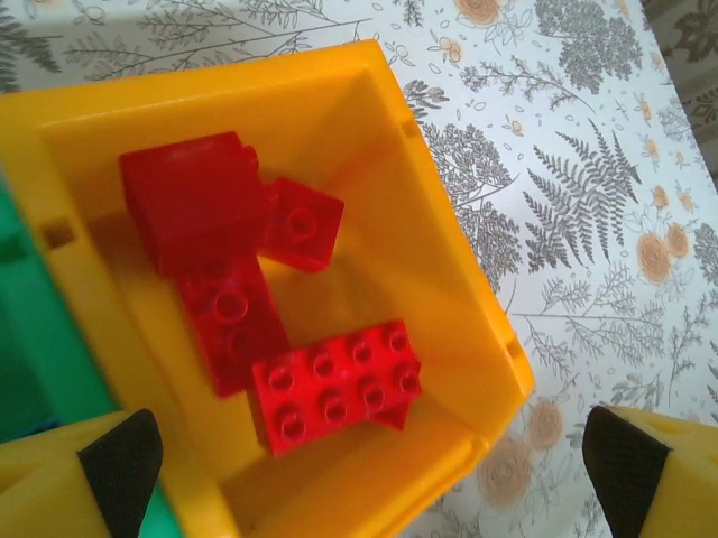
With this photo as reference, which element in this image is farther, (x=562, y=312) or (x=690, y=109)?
(x=690, y=109)

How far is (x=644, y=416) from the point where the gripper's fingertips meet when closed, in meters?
0.05

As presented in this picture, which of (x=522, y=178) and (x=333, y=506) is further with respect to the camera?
(x=522, y=178)

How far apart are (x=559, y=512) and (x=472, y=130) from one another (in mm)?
239

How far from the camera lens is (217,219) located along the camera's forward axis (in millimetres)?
138

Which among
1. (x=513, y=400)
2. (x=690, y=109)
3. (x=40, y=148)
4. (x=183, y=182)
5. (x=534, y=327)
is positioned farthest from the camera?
(x=690, y=109)

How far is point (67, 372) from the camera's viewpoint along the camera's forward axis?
9.8 cm

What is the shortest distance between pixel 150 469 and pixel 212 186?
0.08 metres

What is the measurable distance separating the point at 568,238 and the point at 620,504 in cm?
24.7

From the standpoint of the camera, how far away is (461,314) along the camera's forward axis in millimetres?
165

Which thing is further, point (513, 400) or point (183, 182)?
point (513, 400)

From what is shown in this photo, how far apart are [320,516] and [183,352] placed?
0.278ft

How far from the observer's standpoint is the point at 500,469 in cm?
24.4

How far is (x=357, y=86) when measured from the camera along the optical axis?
0.518 feet

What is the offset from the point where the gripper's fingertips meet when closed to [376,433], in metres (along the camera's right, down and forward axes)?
(0.005, 0.043, 0.112)

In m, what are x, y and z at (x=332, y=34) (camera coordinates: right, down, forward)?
(-0.017, -0.131, 0.241)

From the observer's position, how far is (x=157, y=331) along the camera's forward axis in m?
0.17

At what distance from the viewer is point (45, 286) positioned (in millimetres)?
99

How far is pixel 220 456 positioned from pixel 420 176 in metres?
0.14

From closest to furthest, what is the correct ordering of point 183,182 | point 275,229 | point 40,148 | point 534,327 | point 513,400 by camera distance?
point 40,148, point 183,182, point 513,400, point 275,229, point 534,327

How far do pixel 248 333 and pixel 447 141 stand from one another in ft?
0.56

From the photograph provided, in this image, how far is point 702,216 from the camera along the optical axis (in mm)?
386

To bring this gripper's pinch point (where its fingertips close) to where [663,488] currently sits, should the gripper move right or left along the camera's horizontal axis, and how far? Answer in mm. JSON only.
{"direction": "right", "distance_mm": 47}

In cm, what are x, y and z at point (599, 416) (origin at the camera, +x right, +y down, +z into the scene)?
(4.8, 3.0, 8.8)

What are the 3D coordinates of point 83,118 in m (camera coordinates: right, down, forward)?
(-0.070, -0.038, 0.109)

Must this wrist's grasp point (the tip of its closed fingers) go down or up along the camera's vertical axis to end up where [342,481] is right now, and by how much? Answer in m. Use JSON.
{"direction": "down", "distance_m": 0.056}

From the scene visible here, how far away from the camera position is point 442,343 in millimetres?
182
